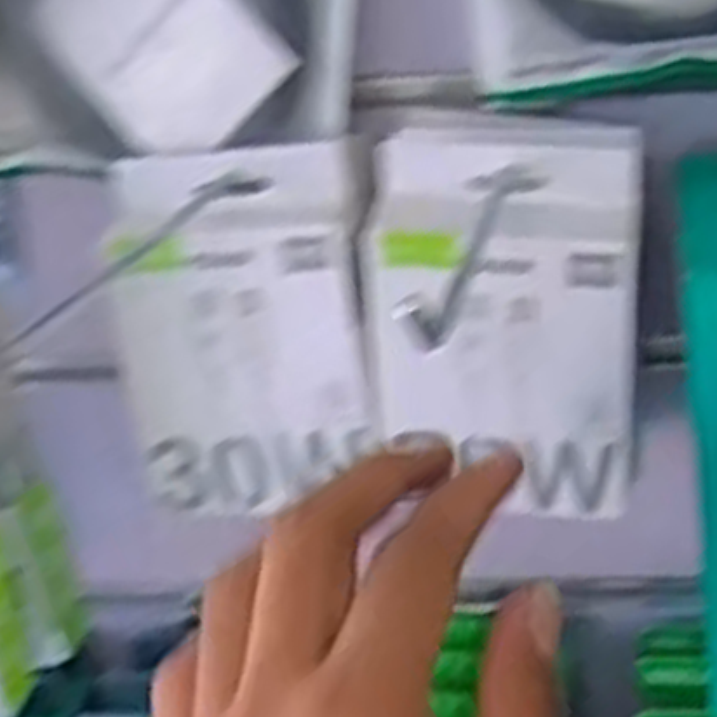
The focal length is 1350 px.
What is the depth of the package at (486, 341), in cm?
43.3
